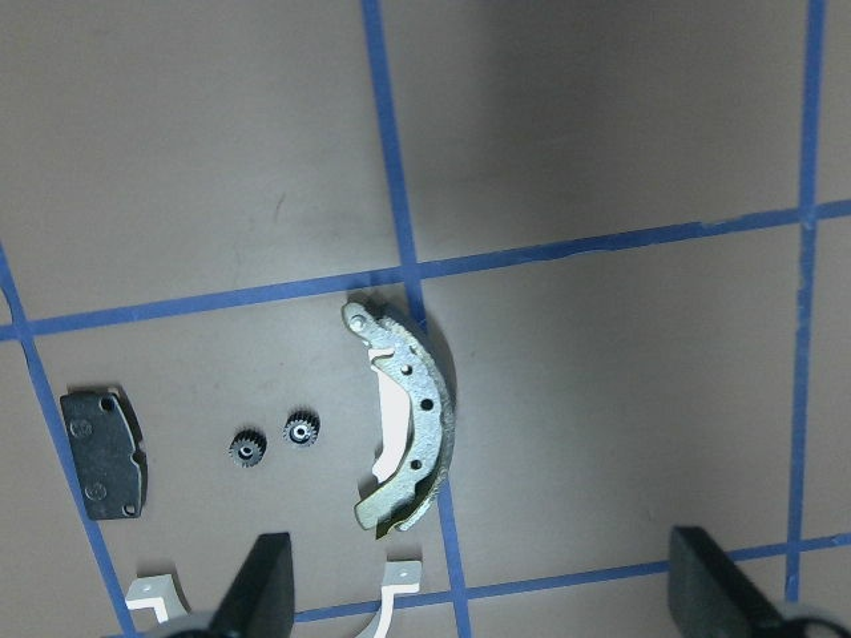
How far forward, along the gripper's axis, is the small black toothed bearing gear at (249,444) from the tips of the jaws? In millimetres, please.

243

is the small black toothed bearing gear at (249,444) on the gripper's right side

no

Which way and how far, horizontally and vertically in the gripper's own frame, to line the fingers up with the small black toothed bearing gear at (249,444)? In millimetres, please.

132 to the left and 50 down

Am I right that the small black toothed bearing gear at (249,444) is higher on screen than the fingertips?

yes

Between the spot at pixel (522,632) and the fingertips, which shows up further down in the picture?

the spot at pixel (522,632)

